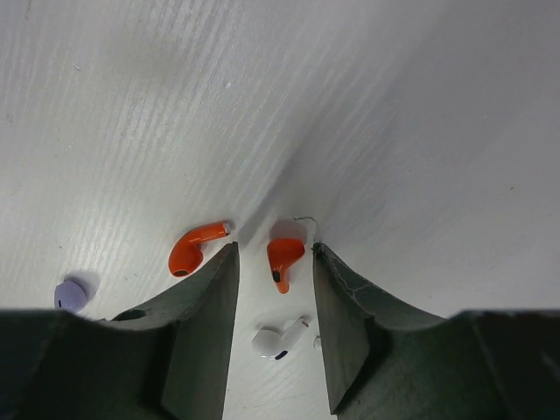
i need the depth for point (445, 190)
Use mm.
Approx. 133 mm.

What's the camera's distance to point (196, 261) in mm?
Approx. 151 mm.

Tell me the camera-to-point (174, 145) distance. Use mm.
Approx. 133 mm.

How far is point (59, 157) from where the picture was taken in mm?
Approx. 139 mm.

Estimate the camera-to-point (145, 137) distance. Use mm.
Approx. 132 mm.

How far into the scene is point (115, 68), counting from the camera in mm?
Approx. 120 mm.

